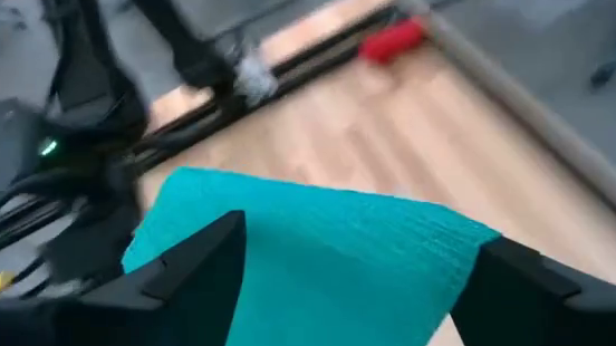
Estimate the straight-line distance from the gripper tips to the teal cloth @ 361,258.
1.3 cm
